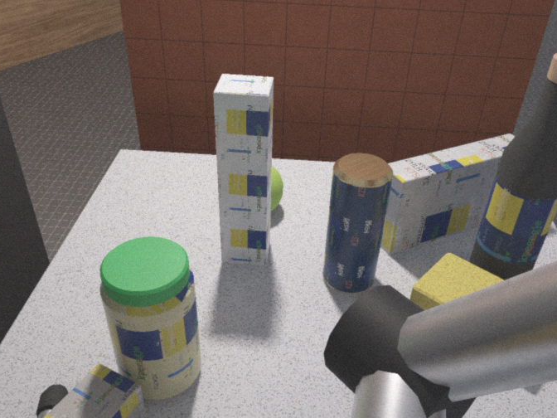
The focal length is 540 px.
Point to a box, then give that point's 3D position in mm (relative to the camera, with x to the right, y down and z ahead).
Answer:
(440,193), at (169, -16, 564)

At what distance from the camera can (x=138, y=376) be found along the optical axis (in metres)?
0.412

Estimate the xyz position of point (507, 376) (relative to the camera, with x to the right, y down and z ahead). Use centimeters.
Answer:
(10.6, 7.7, 24.9)

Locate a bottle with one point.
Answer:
(532, 175)

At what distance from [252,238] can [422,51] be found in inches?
15.58

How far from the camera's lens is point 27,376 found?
0.449 meters

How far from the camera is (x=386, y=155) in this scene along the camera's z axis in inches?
33.62

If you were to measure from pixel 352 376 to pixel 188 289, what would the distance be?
14.1 cm

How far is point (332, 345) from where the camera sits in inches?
12.45

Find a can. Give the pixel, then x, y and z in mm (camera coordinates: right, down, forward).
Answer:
(355,221), at (69, 11, 480)

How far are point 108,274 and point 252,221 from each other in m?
0.184

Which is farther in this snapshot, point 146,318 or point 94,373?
point 94,373

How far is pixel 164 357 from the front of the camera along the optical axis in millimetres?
401

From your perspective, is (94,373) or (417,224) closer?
(94,373)

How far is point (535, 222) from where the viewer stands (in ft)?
1.605

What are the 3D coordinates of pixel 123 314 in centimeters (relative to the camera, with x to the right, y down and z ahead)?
(-10.7, 7.3, 37.3)

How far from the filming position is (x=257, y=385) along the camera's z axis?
0.448m

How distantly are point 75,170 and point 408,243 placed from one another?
59.91 inches

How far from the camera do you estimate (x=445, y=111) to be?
803 mm

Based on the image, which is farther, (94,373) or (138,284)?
(94,373)

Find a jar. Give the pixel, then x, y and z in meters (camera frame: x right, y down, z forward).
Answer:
[152,314], at (-0.087, 0.073, 0.373)
